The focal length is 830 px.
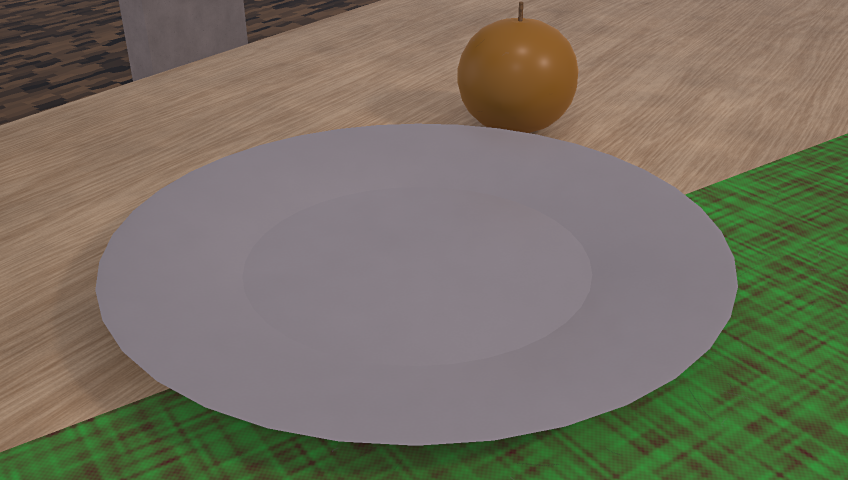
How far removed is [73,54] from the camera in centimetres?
294.9

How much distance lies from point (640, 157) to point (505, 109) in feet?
0.254

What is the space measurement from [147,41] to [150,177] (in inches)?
64.35

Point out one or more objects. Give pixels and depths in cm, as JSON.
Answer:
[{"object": "plate", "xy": [416, 284], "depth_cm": 32.7}]

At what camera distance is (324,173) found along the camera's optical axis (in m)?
0.407

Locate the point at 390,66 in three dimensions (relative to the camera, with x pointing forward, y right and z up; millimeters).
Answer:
(594, -24, 124)

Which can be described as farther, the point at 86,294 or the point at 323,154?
the point at 323,154

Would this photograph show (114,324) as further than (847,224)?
No

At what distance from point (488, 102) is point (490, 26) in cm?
4.4

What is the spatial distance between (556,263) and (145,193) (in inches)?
8.16

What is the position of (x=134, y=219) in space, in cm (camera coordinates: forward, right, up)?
(34.9, -12.2, 0.9)

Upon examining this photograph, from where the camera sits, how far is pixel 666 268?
32.2cm

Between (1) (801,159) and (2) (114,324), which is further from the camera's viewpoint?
(1) (801,159)

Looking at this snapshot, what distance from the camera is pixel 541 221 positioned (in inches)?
14.72

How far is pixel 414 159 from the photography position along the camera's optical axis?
42.0 cm

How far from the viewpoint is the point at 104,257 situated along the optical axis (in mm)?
321

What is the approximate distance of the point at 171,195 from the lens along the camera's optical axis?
37.1cm

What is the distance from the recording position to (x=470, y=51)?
456 mm
